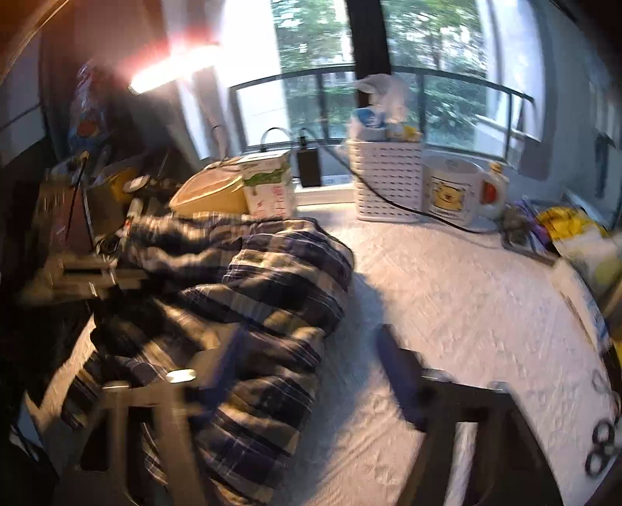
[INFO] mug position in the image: [455, 195]
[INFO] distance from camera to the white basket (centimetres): 28
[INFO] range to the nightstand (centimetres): not in frame
